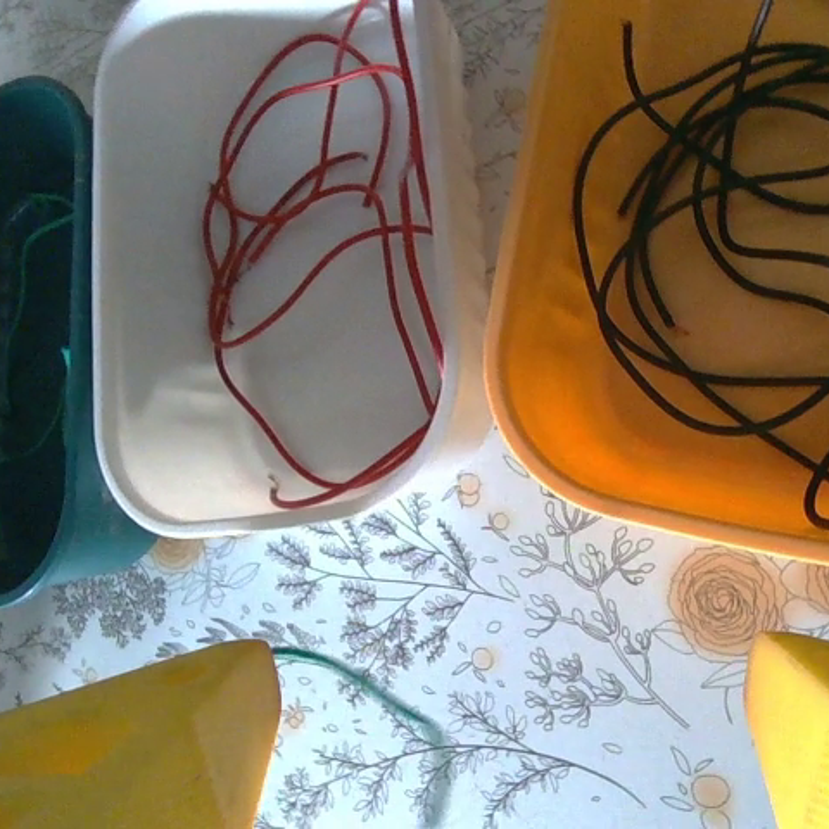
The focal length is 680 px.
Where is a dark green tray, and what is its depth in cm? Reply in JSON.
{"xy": [76, 346], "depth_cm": 27.5}
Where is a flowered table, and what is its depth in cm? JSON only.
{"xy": [551, 586], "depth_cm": 26.0}
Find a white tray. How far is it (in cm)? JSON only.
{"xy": [137, 467], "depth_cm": 27.0}
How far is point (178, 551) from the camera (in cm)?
33.1
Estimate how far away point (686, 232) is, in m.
0.252
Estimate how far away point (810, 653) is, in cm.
8.1
